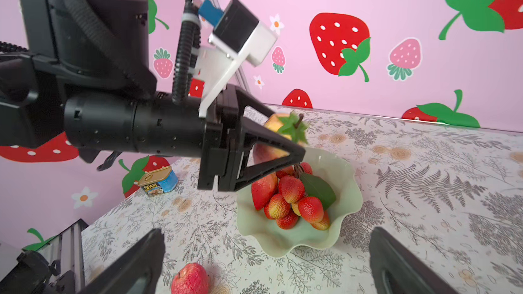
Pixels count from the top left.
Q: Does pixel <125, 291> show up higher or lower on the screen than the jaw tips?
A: Lower
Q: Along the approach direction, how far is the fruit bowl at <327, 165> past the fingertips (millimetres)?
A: 289 mm
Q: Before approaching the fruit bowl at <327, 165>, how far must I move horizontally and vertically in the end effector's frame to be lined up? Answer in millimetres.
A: Right: 131 mm, down: 190 mm
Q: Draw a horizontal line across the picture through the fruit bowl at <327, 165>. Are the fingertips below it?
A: Yes
